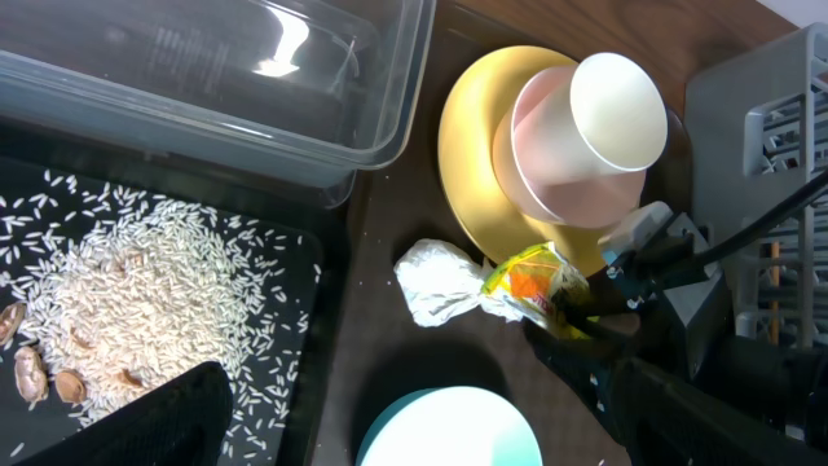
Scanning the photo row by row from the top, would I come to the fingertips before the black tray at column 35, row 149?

No.

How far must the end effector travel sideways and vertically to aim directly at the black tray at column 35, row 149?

20.2cm to the left and 1.5cm up.

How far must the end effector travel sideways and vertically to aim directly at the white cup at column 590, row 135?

10.4cm to the right and 1.5cm up.

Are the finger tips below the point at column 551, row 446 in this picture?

No.

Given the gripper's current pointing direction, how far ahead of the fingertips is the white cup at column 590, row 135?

Approx. 18.0cm.

